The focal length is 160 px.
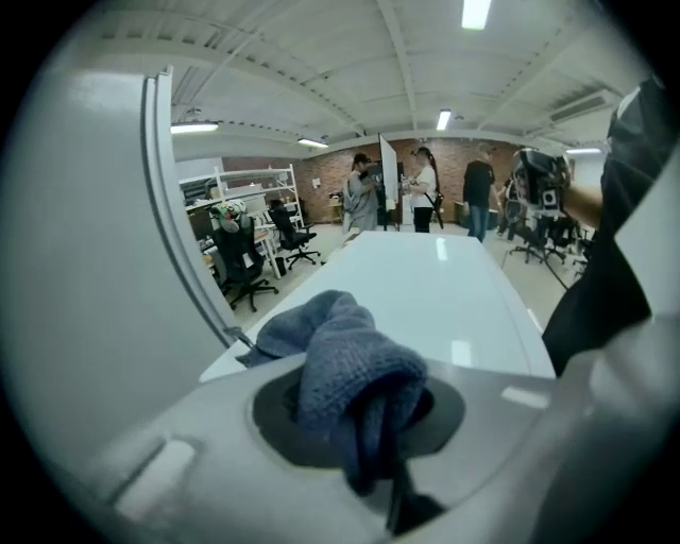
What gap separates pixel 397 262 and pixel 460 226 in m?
4.472

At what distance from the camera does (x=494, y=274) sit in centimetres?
18.2

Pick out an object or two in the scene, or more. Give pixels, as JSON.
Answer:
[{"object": "cloth", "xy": [340, 350]}]

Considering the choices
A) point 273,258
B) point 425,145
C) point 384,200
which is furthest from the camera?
point 425,145

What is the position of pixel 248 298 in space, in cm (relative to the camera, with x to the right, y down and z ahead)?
(-132.9, 37.2, 194.4)

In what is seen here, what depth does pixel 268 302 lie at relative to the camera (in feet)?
5.926

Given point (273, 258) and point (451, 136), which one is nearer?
point (273, 258)

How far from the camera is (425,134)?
3116 millimetres

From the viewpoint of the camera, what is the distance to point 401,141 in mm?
3486

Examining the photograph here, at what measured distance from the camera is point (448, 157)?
10.312ft

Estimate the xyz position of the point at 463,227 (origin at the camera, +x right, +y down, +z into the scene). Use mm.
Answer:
(2920, -1067, 3393)

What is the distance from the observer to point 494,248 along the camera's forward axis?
7.396 feet

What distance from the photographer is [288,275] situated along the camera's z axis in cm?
234.5

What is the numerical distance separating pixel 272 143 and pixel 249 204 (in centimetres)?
169.6

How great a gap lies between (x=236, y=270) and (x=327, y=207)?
423.9 centimetres

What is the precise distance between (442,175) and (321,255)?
369.5 cm

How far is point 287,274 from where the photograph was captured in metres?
2.368

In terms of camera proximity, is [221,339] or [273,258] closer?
[221,339]
